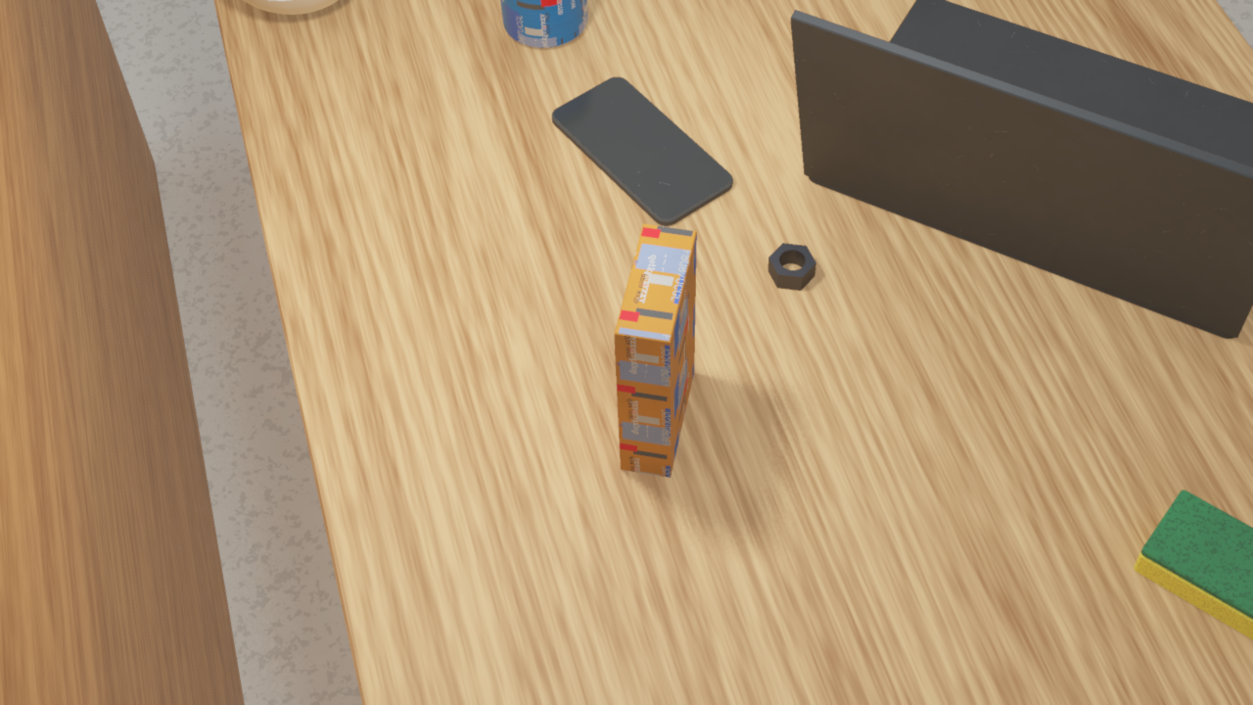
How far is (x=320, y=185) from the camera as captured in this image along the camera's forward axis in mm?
1382

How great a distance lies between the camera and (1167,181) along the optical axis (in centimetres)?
112.0

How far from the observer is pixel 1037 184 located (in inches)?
47.38

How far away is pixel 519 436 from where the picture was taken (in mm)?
1231

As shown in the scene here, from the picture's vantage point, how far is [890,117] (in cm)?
121.9

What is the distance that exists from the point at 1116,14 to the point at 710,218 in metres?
0.43

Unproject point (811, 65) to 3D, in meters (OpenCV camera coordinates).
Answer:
(0.132, -0.206, 1.209)

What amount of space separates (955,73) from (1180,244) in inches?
8.14

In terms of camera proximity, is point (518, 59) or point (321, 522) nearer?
point (518, 59)

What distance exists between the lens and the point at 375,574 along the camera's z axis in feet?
3.82

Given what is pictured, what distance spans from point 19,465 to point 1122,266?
0.78 m

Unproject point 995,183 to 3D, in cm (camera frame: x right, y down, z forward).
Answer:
(26.9, -12.3, 123.1)

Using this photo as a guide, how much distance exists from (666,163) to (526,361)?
0.22 m

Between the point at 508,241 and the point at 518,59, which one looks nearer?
the point at 508,241

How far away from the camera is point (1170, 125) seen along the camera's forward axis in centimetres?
138.4

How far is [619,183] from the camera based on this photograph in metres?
1.37

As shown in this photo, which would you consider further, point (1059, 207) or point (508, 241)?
point (508, 241)
